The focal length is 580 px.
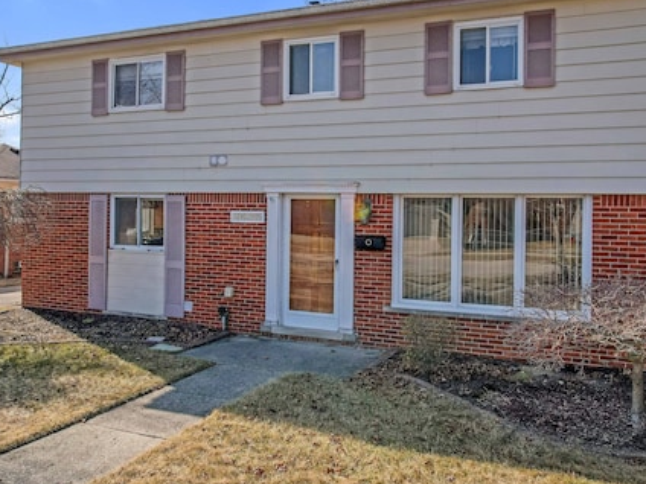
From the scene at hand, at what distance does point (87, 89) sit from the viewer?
10.4m

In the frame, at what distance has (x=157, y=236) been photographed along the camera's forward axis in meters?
10.1

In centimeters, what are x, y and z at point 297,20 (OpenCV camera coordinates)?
(-37, -326, 857)

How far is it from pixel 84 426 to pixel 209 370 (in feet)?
6.74

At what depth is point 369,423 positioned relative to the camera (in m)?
5.25

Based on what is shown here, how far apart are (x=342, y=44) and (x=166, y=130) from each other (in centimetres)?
333

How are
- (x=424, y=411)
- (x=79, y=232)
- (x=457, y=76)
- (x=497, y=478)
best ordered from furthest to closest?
(x=79, y=232) → (x=457, y=76) → (x=424, y=411) → (x=497, y=478)

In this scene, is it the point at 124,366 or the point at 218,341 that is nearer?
the point at 124,366

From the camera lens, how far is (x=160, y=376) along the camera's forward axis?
22.0ft

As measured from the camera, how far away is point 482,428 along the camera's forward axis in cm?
512

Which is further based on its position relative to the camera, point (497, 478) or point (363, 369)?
point (363, 369)

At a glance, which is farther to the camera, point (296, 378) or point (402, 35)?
point (402, 35)

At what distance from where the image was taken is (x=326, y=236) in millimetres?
8830

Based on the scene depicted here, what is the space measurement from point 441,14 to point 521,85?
4.90 feet

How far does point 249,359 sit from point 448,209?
342cm

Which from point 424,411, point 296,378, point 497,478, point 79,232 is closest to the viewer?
point 497,478

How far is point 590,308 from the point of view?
5696 mm

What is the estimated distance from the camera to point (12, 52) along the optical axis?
10636mm

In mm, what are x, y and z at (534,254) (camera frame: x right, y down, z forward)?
(2770, 171, 7658)

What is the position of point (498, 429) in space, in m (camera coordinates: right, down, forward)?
(1.54, 1.65, 5.09)

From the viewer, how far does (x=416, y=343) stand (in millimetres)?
7118

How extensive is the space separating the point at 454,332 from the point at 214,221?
424cm

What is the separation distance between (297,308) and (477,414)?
414 centimetres
